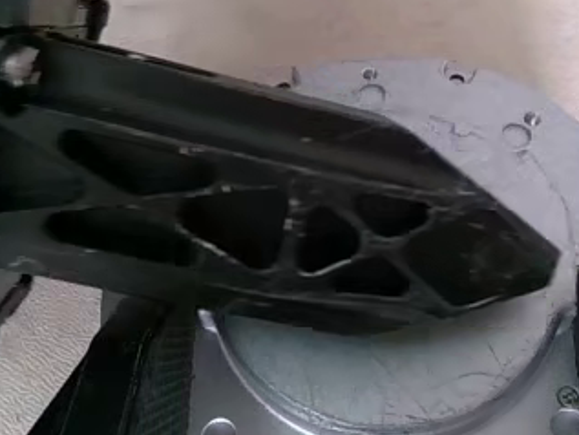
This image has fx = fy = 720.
Query: Find the distance between the surface at x=247, y=139 and the camera. Report lengths in inches. Leave out the unit.
Result: 2.9
Query: How far away from the viewer does the surface at x=145, y=390 sit? Report lengths in inches. Leave out the unit.
Result: 2.9
Query: How far back from the lens is the surface at x=450, y=66? Report lengths in inches. Leave out the unit.
Result: 4.8
Query: I'd like the distance from the camera to the surface at x=444, y=46. Report lengths in inches. Leave out the unit.
Result: 6.9
Query: I want to know how far the surface at x=198, y=145 is from the surface at x=161, y=284. Report lengths in inches. Leave out the unit.
Result: 0.7
Query: Estimate the distance between the camera and the surface at x=161, y=284. Report lengths in inches. Leave out the unit.
Result: 3.2
Query: Are the camera and the surface at x=360, y=249 less than 5 in apart? Yes or no?
Result: yes
Query: Find the real distance, not the image one, between the surface at x=145, y=390 and the surface at x=247, y=139. Report lengths in inches. Leave out the unit.
Result: 1.1
